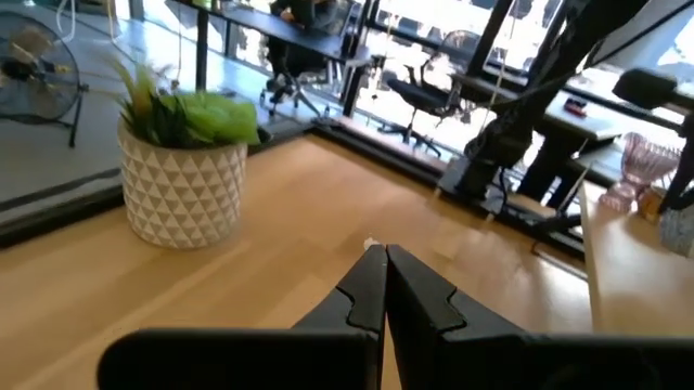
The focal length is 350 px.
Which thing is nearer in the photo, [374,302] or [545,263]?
[374,302]

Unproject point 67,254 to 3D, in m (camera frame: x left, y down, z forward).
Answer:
(0.291, 0.057, 0.357)

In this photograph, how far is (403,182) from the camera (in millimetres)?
699

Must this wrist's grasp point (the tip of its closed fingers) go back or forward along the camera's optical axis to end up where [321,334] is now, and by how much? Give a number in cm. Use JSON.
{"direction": "back", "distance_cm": 7.4}

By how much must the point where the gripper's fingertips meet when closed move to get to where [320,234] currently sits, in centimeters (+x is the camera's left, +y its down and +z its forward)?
(5.2, 3.1, 38.3)

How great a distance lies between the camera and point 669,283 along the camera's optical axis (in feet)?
1.073

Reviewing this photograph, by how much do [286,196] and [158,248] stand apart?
8.02 inches

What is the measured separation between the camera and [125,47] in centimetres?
346.1

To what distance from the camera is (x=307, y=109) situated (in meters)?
3.287

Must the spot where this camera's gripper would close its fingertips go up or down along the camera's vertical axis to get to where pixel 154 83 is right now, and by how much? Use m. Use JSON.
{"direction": "up", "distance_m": 0.134}

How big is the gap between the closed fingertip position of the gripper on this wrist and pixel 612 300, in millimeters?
269

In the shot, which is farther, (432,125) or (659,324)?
(432,125)

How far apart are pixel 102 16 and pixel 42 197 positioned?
11.995 ft

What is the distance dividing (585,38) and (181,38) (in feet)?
13.430

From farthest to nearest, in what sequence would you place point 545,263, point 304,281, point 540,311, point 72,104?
point 72,104 → point 545,263 → point 540,311 → point 304,281

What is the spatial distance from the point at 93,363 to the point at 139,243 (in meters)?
0.145

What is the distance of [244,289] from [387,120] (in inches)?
118.08

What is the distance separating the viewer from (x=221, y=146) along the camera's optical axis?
14.27 inches

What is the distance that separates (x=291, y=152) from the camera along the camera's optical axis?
0.683 metres

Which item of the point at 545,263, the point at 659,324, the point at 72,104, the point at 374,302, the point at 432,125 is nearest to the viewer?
the point at 374,302

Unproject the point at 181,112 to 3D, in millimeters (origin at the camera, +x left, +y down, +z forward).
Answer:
(165, -84, 341)

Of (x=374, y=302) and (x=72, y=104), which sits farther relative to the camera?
(x=72, y=104)

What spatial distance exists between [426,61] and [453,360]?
3.494 metres

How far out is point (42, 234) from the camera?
1.207ft

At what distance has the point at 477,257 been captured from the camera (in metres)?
0.546

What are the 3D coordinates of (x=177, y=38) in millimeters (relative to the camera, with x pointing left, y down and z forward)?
(2004, -1856, 4030)

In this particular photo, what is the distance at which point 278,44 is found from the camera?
2.529m
